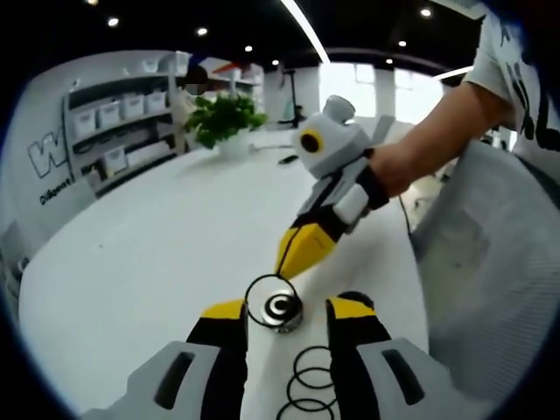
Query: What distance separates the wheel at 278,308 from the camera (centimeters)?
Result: 15.7 cm
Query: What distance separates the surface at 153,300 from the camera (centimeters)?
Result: 17.5 cm
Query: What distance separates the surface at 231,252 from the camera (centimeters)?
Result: 25.5 cm
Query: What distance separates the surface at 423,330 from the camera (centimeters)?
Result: 12.2 cm
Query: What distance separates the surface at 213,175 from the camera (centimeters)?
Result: 58.9 cm
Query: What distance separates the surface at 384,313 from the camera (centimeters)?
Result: 15.3 cm
